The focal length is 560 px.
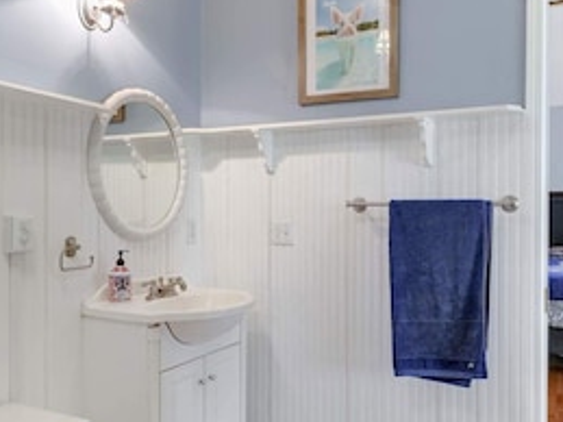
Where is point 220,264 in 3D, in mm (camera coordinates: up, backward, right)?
(-253, -2689, -278)

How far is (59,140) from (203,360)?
38.2 inches

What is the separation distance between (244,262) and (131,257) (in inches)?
20.7

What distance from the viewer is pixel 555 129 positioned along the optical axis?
19.9 feet

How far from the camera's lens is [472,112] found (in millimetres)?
1996

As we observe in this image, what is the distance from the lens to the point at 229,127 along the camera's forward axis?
2634 millimetres

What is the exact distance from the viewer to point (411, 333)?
2.11m

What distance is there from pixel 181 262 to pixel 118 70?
2.84 feet

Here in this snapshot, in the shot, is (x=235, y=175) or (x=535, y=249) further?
(x=235, y=175)

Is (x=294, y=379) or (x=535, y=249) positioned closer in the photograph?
(x=535, y=249)

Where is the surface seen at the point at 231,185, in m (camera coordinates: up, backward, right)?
(0.12, -2.66, -0.22)

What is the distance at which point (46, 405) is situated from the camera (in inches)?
79.1

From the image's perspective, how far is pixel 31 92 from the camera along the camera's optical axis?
1.81 meters

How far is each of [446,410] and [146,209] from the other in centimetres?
147

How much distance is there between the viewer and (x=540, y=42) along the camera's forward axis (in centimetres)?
201

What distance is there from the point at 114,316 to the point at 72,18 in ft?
3.62

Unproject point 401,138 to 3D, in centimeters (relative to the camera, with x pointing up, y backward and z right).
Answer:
(30, -225, 50)

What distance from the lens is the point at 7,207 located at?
6.23ft

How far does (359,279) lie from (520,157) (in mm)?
808

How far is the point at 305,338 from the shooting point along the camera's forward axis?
8.12ft

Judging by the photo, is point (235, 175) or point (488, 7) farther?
point (235, 175)
